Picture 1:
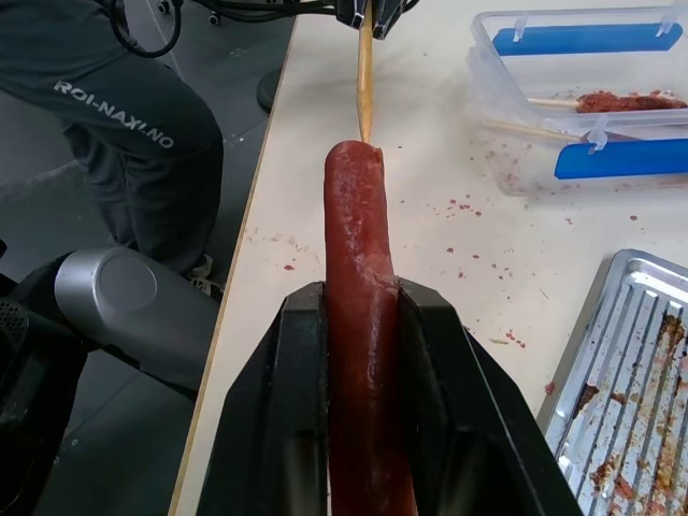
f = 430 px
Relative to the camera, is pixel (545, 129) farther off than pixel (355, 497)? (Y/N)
Y
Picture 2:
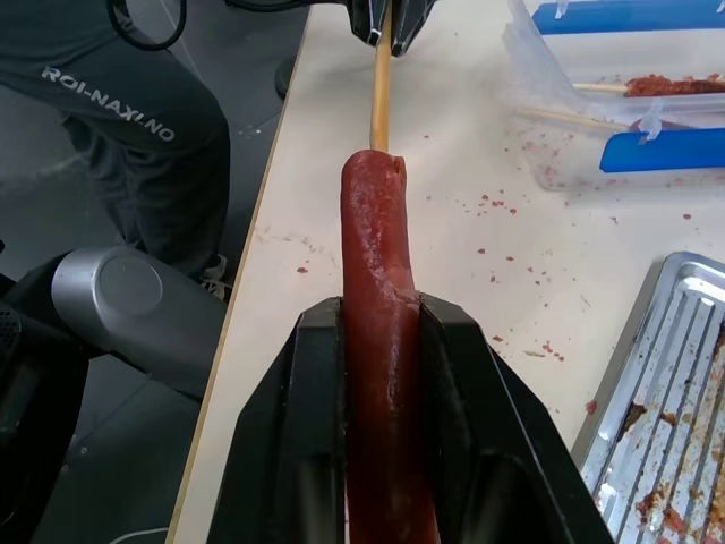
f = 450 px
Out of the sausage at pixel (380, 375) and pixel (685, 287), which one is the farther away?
pixel (685, 287)
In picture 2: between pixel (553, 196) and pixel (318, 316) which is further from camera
pixel (553, 196)
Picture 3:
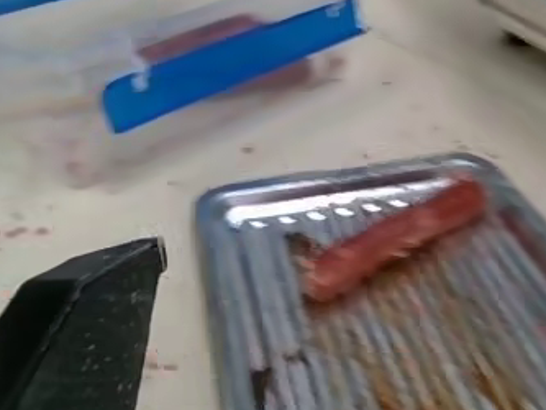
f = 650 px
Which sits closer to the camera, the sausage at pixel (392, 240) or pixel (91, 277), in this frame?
pixel (91, 277)
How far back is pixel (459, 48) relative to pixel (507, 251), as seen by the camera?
16.7 centimeters
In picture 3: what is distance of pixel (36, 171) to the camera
32.9 centimeters
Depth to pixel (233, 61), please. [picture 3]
30.2 centimeters
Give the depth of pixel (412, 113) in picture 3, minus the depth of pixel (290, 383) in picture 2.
29.8 centimeters
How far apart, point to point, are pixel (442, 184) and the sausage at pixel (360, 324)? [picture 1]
22.9 centimeters
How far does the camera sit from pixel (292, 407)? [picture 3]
21.0 centimeters
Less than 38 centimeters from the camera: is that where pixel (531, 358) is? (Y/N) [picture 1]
Y
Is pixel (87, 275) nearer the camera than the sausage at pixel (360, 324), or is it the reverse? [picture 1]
the sausage at pixel (360, 324)
